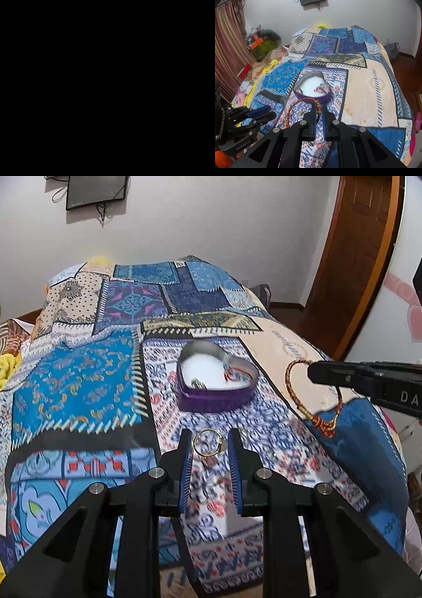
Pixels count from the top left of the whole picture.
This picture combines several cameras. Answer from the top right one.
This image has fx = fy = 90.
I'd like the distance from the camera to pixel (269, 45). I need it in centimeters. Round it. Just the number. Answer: 138
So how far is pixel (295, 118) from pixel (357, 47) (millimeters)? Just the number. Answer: 549
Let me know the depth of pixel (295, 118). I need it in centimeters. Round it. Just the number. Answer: 20
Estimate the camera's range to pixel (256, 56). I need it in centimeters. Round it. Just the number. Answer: 140
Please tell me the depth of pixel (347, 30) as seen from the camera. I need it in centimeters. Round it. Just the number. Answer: 62
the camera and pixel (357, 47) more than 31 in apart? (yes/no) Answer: no
